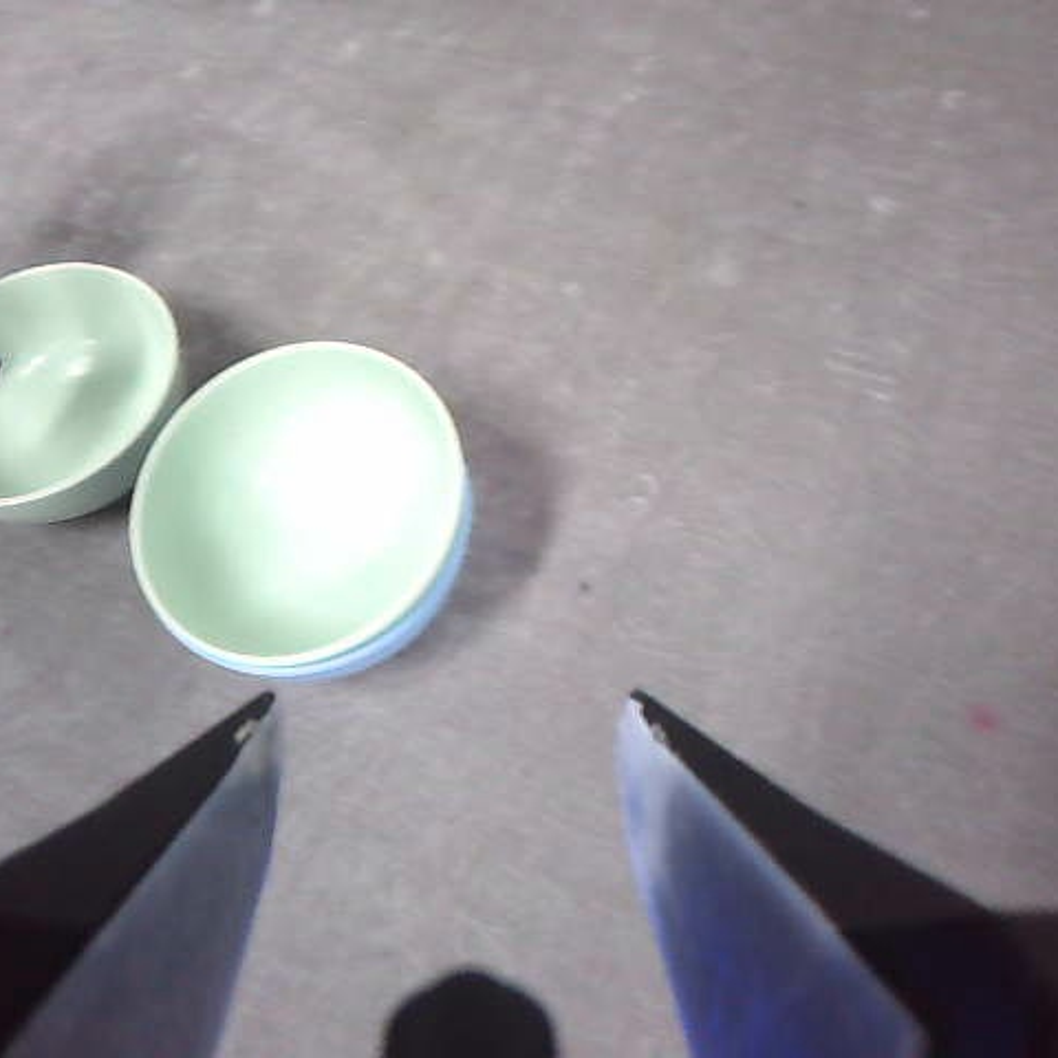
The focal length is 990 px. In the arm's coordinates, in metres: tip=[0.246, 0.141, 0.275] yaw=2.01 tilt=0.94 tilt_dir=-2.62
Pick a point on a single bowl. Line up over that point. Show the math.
Single bowl: pixel (29, 408)
Spot straight below the gripper: (528, 990)
Offset right in the picture ≈ -0.241 m
Offset up in the picture ≈ 0.268 m
Picture right, in the arm's axes = (cos(yaw), sin(yaw)) = (cos(2.01), sin(2.01)) = (-0.425, 0.905)
Picture up, in the arm's axes = (-sin(yaw), cos(yaw)) = (-0.905, -0.425)
Move = offset right · picture right + offset up · picture up = -0.241 · (-0.425, 0.905) + 0.268 · (-0.905, -0.425) = (-0.140, -0.332) m
Target = tip + move = (0.246, 0.141) + (-0.140, -0.332) = (0.106, -0.191) m
Length of the move = √((-0.140)² + (-0.332)²) = 0.360 m
Already lined up (within 0.02 m)? 0.360 ≥ 0.02, so no
